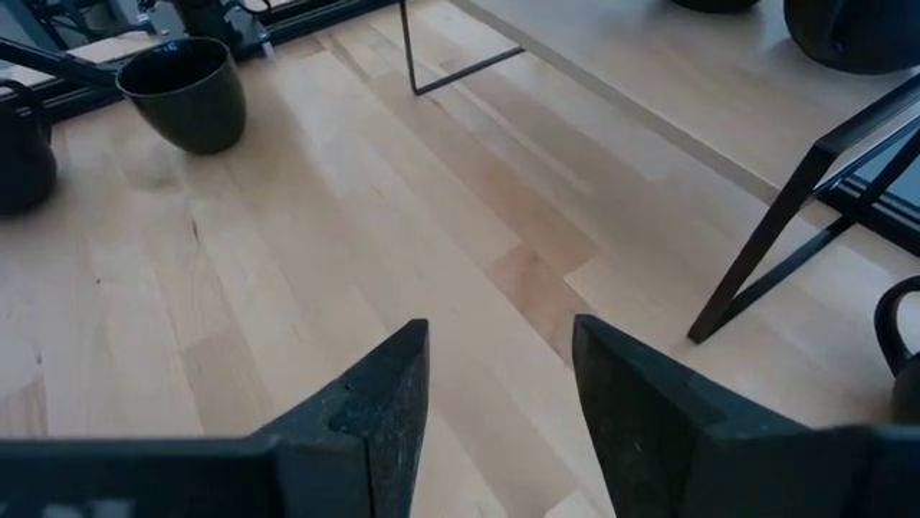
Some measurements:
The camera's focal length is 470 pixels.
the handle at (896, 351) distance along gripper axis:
166 millimetres
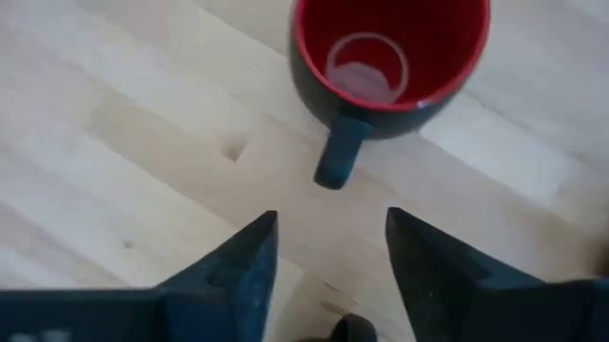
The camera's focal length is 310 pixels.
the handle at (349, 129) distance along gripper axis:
54 millimetres
